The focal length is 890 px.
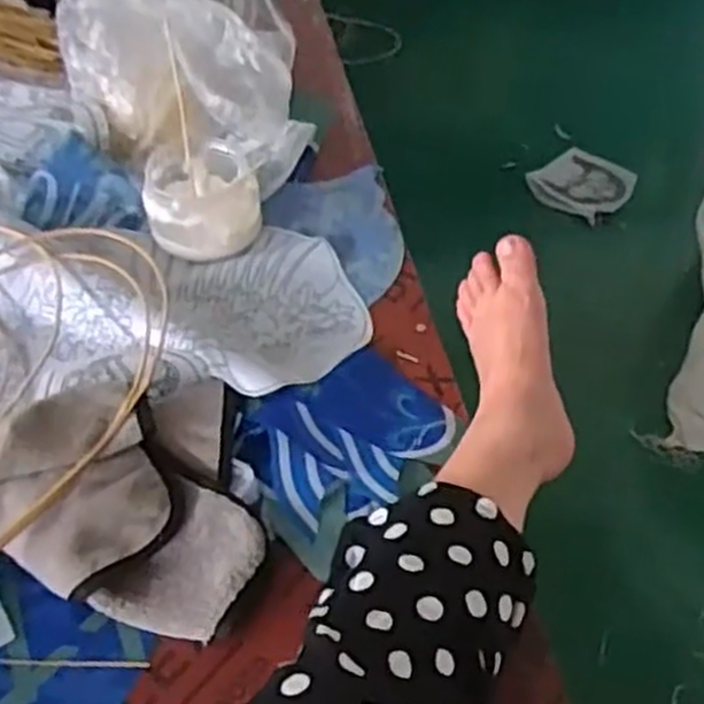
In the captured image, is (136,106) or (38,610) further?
(136,106)

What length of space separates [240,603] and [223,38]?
59.5cm

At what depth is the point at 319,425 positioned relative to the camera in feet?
2.465

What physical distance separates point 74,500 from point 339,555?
0.671ft

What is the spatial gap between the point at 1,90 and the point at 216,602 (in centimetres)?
72.0

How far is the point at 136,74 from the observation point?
96.3cm

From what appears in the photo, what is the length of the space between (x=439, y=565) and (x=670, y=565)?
5.041ft

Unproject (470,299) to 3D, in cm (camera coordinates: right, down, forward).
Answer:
(10.1, -4.4, 76.1)

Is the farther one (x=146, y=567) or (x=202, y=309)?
(x=202, y=309)

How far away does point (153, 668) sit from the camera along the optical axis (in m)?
0.630

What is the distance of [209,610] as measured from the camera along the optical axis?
0.632 m

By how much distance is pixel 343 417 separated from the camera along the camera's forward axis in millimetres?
761

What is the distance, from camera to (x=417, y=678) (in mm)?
508

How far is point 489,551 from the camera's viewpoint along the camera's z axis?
0.605 metres

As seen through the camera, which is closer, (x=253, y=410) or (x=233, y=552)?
(x=233, y=552)

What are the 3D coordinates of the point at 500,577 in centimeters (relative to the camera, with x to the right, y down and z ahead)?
(10.1, 15.4, 59.4)

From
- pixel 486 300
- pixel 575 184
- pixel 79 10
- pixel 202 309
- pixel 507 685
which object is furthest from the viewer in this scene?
pixel 575 184

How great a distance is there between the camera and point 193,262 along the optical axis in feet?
2.979

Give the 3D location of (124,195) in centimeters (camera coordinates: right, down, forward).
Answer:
(-23.2, -15.8, 94.5)

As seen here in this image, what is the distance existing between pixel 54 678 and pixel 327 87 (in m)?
0.743

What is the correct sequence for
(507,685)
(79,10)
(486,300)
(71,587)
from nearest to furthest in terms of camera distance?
(507,685) → (71,587) → (486,300) → (79,10)

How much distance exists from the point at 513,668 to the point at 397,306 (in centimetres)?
38.7

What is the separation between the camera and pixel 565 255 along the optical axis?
1.970 metres
